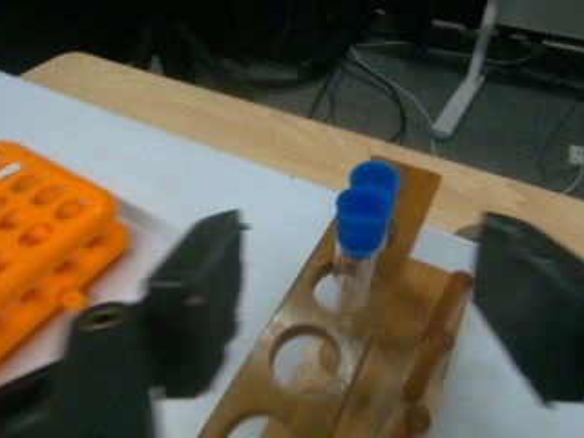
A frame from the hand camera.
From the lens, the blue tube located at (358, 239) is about 0.12 meters away.
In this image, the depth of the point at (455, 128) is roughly 1.32 meters.
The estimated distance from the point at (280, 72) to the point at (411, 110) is 0.53 meters.
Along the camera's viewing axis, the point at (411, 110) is 1.44 meters out.
